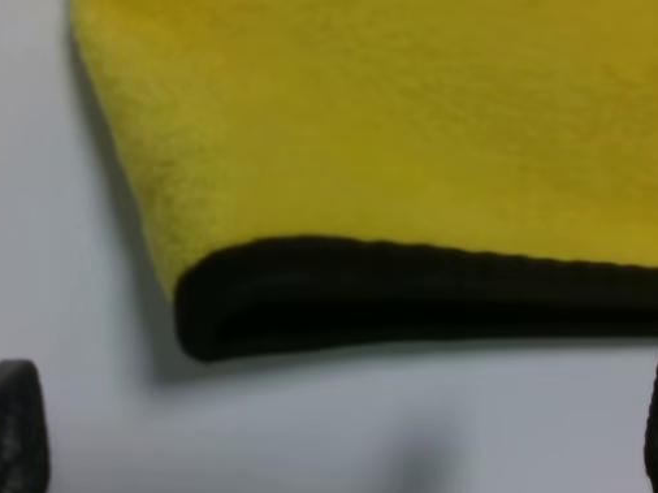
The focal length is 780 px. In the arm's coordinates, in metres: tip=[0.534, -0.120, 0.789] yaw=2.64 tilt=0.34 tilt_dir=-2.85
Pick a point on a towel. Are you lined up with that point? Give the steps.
Towel: pixel (450, 293)
Spot straight below the gripper: (306, 356)
Offset right in the image ≈ 0.025 m
Offset up in the image ≈ 0.013 m
Image right, in the arm's axes = (cos(yaw), sin(yaw)) = (cos(2.64), sin(2.64)) = (-0.877, 0.481)
Image up, in the arm's axes = (-sin(yaw), cos(yaw)) = (-0.481, -0.877)
Move = offset right × image right + offset up × image up = 0.025 × (-0.877, 0.481) + 0.013 × (-0.481, -0.877) = (-0.028, 0.001) m
New position = tip + move = (0.534, -0.120) + (-0.028, 0.001) = (0.506, -0.119) m
Length of the move = √((-0.028)² + 0.001²) = 0.028 m
Lined up (within 0.02 m)? 0.028 ≥ 0.02, so no
